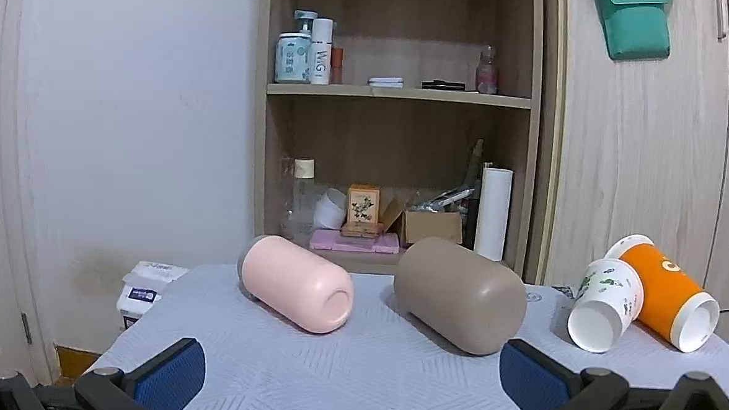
width of the pink cup at (297, 291) more than 0.08 metres?
No.
If someone dragged the taupe cup at (460, 303) to the tissue pack, would that drag bring the object closer to the camera or farther from it?
Farther.
What camera-frame translation would place the pink cup at (297, 291) exactly where the white leaf-print paper cup at (605, 314) is (left/right, up/down, forward/back)?
Right: 0.258 metres / down: 0.022 metres / back: 0.026 metres.
Taking the pink cup at (297, 291) as the fixed target, in which direction, right or left, must the taupe cup at (460, 303) travel within the frame?
Left.
